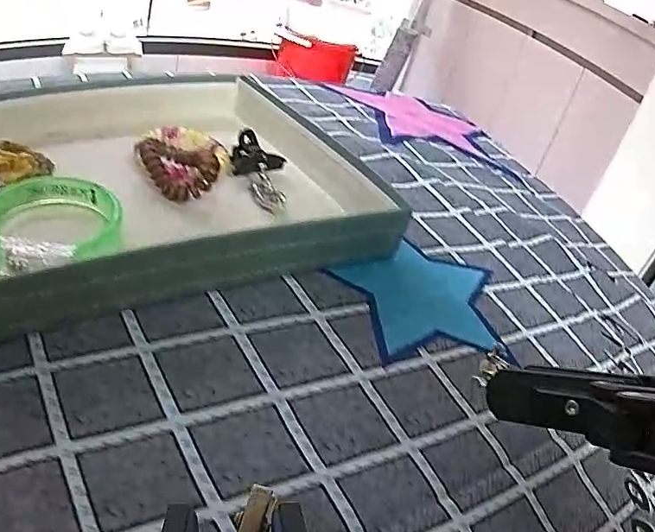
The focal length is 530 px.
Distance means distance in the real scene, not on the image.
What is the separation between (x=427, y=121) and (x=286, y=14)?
62.44 inches

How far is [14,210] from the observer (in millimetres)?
251

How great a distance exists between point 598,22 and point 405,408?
1.73 meters

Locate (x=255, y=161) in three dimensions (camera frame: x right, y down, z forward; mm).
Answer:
(-45, -69, 342)

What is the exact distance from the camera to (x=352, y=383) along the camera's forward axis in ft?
0.75

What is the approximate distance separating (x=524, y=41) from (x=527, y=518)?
1906mm

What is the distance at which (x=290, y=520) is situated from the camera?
0.10 meters

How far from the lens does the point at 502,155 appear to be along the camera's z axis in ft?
1.90

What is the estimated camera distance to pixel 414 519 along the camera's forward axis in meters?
0.18

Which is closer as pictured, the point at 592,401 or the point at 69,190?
the point at 592,401

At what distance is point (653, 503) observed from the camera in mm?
229

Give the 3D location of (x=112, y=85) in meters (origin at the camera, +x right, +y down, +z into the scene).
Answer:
(-0.150, -0.140, 0.359)

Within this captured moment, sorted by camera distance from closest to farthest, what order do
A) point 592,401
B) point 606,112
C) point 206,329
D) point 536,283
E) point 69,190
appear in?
1. point 592,401
2. point 206,329
3. point 69,190
4. point 536,283
5. point 606,112

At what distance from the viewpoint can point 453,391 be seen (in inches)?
9.61

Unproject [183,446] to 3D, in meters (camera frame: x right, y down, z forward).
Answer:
(-0.051, 0.064, 0.179)

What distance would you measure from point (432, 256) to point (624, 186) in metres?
1.30

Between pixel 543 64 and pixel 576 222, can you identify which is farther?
pixel 543 64

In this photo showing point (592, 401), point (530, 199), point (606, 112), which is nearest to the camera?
point (592, 401)

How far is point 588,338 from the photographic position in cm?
32.7

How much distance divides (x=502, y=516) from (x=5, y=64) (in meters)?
2.08

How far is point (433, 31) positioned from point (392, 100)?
5.812 feet

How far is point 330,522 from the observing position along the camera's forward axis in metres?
0.17

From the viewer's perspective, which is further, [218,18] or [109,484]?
[218,18]
